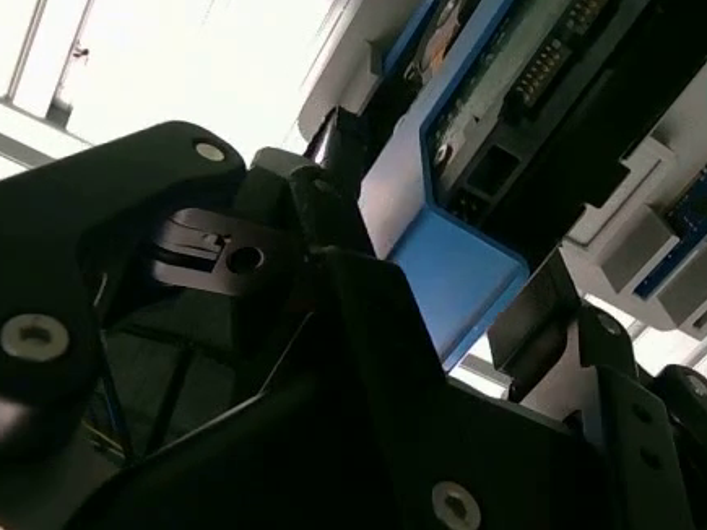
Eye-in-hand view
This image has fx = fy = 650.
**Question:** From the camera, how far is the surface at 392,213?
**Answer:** By my estimate, the surface at 392,213 is 5 inches from the camera.

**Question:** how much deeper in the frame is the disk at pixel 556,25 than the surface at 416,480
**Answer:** In this image, the disk at pixel 556,25 is behind the surface at 416,480 by roughly 1 inch.

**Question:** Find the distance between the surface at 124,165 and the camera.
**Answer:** Looking through the camera, the surface at 124,165 is about 4 inches away.

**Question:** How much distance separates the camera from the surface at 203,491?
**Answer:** Along the camera's viewing axis, the surface at 203,491 is 3 inches out.

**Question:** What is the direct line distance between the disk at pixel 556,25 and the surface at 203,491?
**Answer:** The vector from the disk at pixel 556,25 to the surface at 203,491 has a length of 3 inches.

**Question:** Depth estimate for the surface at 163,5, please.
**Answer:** The photo places the surface at 163,5 at a depth of 9 inches.

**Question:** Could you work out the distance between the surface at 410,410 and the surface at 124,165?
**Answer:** The real-world distance between the surface at 410,410 and the surface at 124,165 is approximately 2 inches.

